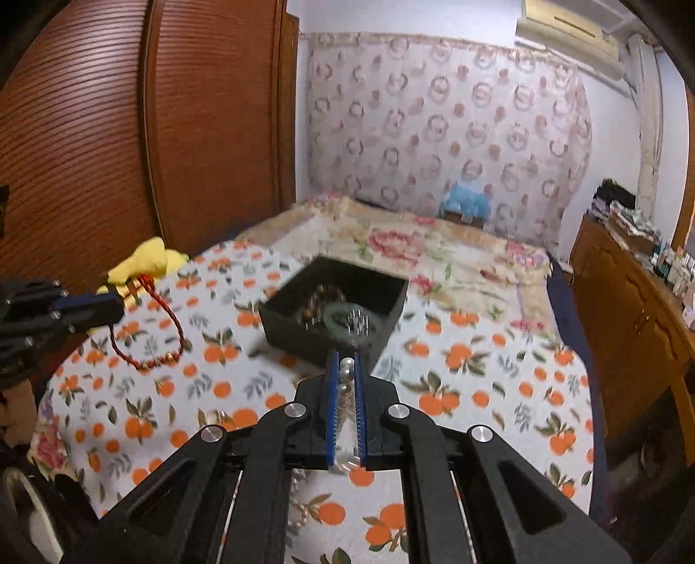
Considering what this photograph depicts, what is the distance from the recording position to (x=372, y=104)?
1.709 meters

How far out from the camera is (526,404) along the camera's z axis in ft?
0.766

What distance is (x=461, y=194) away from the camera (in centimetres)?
181.2

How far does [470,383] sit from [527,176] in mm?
1969

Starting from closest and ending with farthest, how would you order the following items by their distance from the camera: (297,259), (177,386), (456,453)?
1. (456,453)
2. (177,386)
3. (297,259)

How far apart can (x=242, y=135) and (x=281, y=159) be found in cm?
32.7

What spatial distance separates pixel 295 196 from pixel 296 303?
7.540 ft

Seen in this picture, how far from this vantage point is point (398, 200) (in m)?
2.086

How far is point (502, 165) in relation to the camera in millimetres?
1572

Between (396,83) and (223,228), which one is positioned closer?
(223,228)

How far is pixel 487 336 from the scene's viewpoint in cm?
31.9

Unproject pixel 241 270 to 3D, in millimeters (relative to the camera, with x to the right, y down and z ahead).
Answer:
(-178, -38, 428)

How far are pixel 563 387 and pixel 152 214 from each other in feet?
3.941

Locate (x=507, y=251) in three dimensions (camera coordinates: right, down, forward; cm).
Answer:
(80.7, -20.6, 115.7)

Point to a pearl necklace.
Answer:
(345, 375)

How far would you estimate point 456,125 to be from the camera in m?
1.567

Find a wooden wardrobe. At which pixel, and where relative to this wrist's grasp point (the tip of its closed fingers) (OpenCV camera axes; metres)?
[152, 129], offset (-0.656, -0.587, 0.465)

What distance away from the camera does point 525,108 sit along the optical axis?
1228 millimetres

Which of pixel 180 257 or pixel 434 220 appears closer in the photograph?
pixel 180 257
